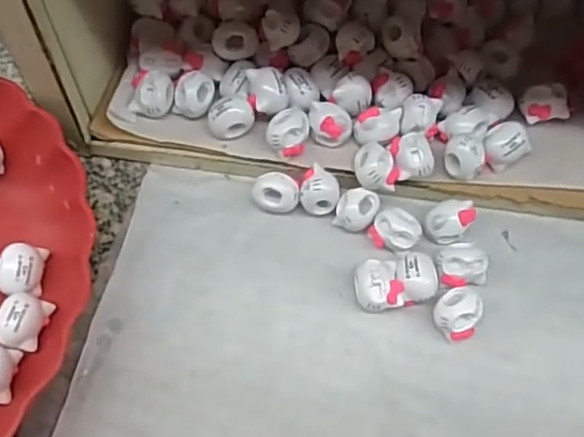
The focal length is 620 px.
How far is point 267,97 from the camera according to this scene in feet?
1.088

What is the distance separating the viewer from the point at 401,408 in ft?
0.963

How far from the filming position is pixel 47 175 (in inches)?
13.03

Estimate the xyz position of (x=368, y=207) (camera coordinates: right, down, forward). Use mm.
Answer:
(41, -6, 328)

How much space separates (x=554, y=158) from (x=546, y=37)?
91mm

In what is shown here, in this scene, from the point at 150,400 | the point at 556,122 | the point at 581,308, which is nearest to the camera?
the point at 150,400

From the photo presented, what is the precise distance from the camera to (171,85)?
0.343 m

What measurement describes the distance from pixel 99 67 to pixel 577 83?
28.0 cm

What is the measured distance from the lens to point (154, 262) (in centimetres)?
32.2

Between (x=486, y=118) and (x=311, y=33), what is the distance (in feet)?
0.360

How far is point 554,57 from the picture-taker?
1.261ft

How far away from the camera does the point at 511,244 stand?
1.106 feet

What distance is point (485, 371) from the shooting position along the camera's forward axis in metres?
0.305

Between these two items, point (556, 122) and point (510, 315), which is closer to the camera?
point (510, 315)

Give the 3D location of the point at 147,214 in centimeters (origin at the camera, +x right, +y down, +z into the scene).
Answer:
(-7.8, -0.2, 33.3)

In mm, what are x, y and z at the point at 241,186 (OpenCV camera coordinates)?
(-28, -18, 347)

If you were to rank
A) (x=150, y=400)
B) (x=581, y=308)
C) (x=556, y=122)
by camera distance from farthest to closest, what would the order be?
1. (x=556, y=122)
2. (x=581, y=308)
3. (x=150, y=400)

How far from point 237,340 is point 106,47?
0.605 feet

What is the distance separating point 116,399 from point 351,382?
0.112 m

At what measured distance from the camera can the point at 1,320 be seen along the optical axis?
0.940 feet

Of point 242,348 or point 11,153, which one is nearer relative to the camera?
point 242,348

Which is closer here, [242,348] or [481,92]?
[242,348]

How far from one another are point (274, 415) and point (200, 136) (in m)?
0.155
